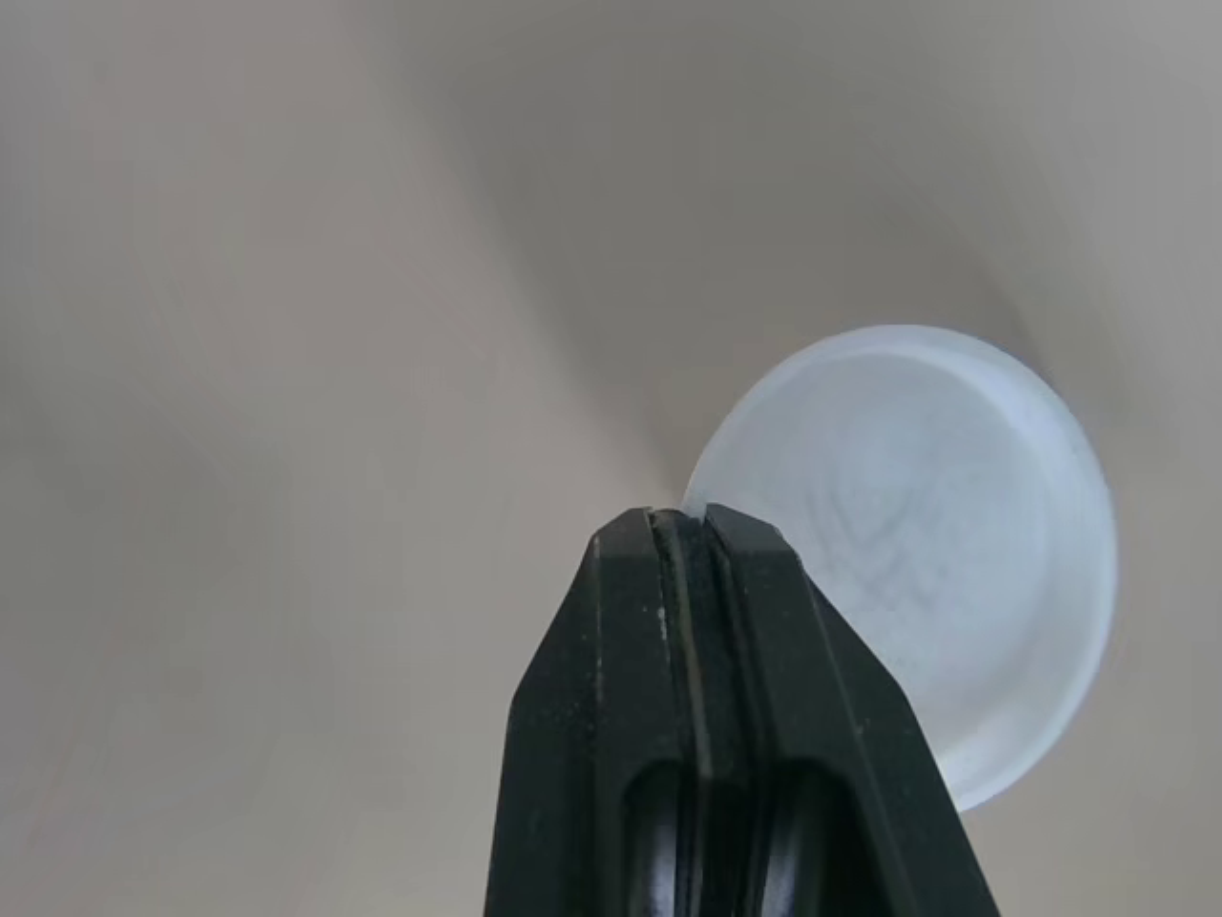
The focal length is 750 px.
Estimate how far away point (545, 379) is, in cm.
12.0
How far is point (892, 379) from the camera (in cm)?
11.2
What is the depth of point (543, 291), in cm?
12.0
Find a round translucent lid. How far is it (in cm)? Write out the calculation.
Position in the image: (915, 543)
Edge pixels: (785, 360), (1088, 688)
Size in the image = sqrt((1088 - 785)^2 + (688 - 360)^2) = 447 px
Real size ≈ 7.2 cm
Distance = focal length * real size / size in the image = 750 * 7.2 / 447 = 12.1 cm
